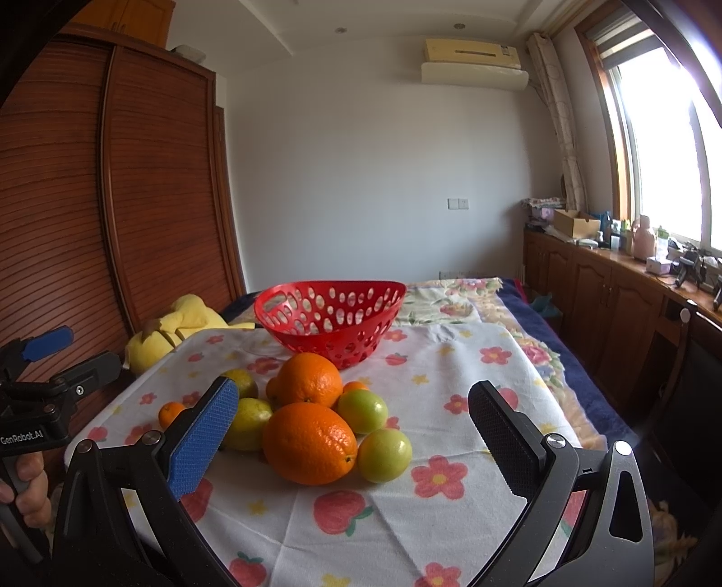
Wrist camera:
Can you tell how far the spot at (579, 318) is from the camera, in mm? 1230 mm
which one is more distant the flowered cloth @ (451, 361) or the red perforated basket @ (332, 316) the red perforated basket
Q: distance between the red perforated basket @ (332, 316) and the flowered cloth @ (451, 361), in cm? 24.2 cm
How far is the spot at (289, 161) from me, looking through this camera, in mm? 2032 mm
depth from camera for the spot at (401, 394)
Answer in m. 0.341 m
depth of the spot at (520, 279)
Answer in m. 2.040 m
